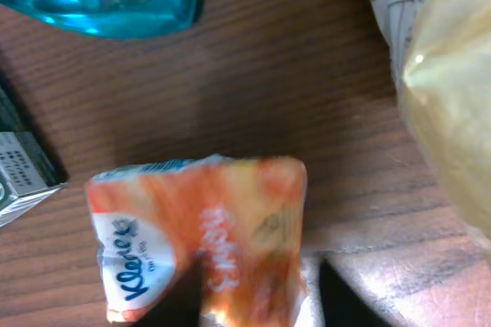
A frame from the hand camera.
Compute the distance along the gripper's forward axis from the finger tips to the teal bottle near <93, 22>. 4.5 centimeters
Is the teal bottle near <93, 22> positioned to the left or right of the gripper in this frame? left
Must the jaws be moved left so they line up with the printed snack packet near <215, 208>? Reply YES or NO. YES
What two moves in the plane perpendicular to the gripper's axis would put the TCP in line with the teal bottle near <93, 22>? left: 5.8 centimeters / up: 7.1 centimeters
